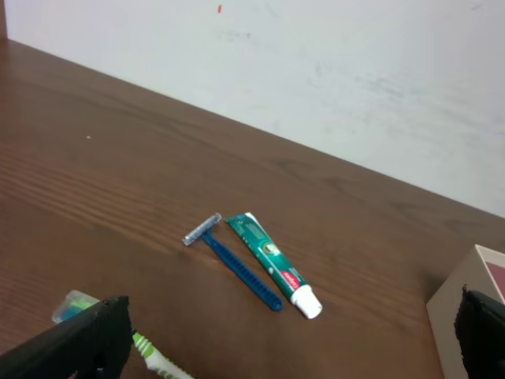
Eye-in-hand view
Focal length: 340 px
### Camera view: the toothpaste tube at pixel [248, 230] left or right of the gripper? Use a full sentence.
The toothpaste tube at pixel [248, 230] lies to the gripper's left.

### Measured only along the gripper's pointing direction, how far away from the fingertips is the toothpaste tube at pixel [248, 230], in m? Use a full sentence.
The approach depth from the fingertips to the toothpaste tube at pixel [248, 230] is about 0.235 m.

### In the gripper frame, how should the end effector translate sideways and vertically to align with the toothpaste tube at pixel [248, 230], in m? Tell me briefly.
The gripper should go 0.042 m left and 0.124 m down.

